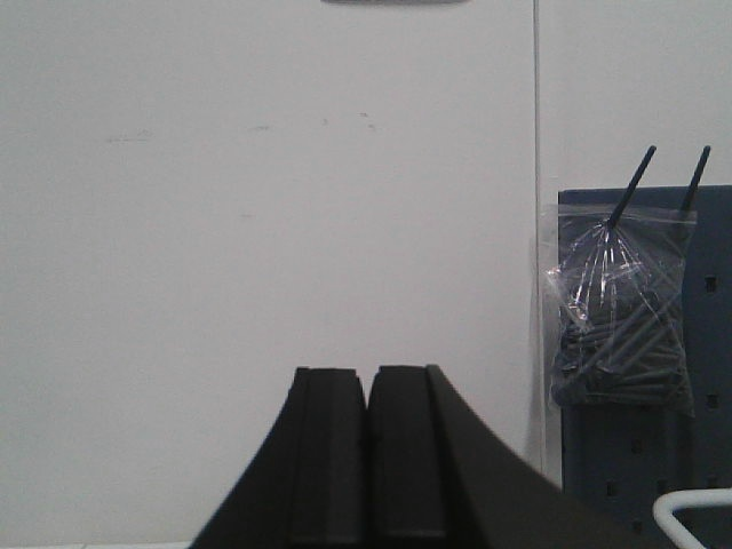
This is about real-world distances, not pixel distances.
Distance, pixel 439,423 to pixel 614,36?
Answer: 84cm.
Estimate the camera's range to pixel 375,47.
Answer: 78cm.
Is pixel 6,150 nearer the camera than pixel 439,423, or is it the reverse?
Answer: Pixel 439,423.
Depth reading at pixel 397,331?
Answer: 79cm.
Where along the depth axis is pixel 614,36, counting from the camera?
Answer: 79cm.
